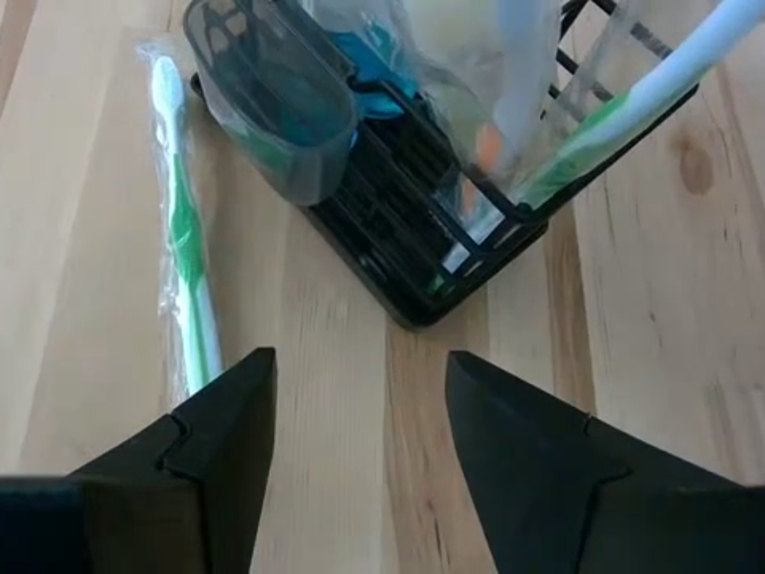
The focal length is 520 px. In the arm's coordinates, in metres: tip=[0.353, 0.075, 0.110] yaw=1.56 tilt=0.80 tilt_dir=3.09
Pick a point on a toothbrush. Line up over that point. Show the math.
Toothbrush: pixel (195, 316)
Going straight down, the gripper lands at: (329, 454)
Gap right in the image ≈ -0.055 m
Gap up in the image ≈ 0.051 m
Image right, in the arm's axes = (cos(yaw), sin(yaw)) = (cos(1.56), sin(1.56)) = (0.011, 1.000)
Image up, in the arm's axes = (-sin(yaw), cos(yaw)) = (-1.000, 0.011)
Move = gap right × image right + gap up × image up = -0.055 × (0.011, 1.000) + 0.051 × (-1.000, 0.011) = (-0.052, -0.054) m
Target = tip + move = (0.353, 0.075) + (-0.052, -0.054) = (0.301, 0.021) m
Length of the move = √((-0.052)² + (-0.054)²) = 0.075 m
Lined up before the move (within 0.02 m)? 0.075 ≥ 0.02, so no
